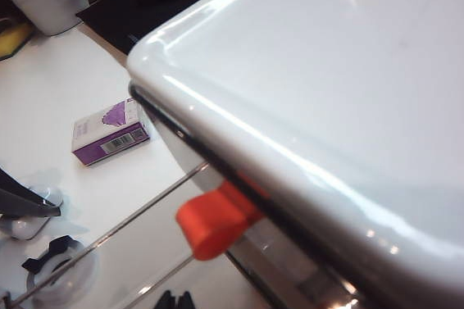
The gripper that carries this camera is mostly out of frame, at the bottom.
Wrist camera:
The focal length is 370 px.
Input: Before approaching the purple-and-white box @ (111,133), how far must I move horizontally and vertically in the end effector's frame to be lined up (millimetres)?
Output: Go 97 millimetres to the left and 86 millimetres down.
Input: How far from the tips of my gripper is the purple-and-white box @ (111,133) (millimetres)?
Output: 294 millimetres away.
